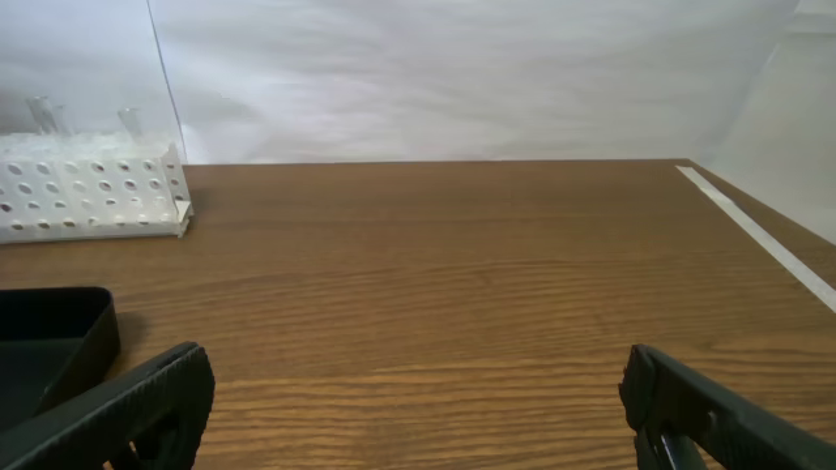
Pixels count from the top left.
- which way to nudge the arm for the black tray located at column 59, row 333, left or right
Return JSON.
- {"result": "left"}
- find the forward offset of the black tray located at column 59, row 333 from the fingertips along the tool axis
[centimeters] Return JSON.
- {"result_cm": 16.6}
